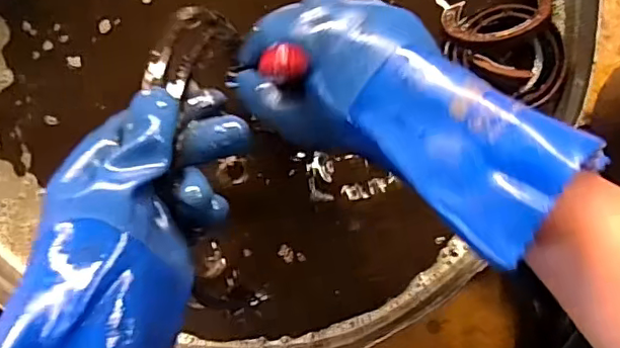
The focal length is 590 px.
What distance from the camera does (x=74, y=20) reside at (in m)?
0.511

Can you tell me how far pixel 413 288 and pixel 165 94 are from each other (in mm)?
237

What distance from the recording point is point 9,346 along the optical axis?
264 millimetres

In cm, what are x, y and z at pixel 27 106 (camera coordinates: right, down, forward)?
(-22.9, -5.6, 50.1)

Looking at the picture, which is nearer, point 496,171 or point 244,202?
point 496,171

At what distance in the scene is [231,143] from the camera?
0.345m

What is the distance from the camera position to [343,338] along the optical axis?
0.451 meters

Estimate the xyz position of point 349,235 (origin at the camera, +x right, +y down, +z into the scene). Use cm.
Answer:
(3.2, 4.7, 46.5)

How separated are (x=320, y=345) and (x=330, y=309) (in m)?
0.028

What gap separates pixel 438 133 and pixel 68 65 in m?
0.349

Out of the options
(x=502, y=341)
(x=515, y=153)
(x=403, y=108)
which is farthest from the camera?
(x=502, y=341)

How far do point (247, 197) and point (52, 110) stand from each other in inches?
7.04

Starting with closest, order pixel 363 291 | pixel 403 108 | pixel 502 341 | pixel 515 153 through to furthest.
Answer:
1. pixel 515 153
2. pixel 403 108
3. pixel 363 291
4. pixel 502 341

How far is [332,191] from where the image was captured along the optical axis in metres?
0.465

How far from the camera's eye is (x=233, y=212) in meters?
0.468

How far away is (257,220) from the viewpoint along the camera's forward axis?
469 mm

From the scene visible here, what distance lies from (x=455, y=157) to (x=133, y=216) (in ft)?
0.532

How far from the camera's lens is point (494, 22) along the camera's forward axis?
455 millimetres

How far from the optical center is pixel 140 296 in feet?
1.009

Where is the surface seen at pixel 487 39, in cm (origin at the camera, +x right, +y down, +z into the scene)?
(13.8, -10.4, 43.9)

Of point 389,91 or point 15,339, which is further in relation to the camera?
point 389,91

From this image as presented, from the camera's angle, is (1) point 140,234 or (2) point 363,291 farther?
(2) point 363,291

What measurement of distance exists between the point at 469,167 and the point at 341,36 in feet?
0.323
